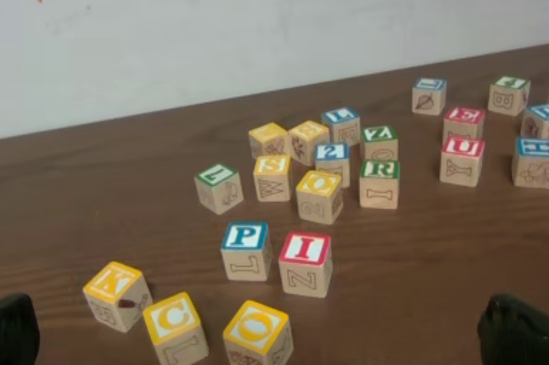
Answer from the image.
For my lab report, what is the width of the yellow block at (x=169, y=316)? A rough figure will do.
Answer: 29 mm
